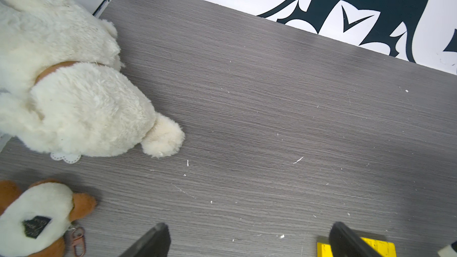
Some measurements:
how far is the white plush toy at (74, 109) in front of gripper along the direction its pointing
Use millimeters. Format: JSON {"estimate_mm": 104}
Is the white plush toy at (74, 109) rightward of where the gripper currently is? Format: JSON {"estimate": false}
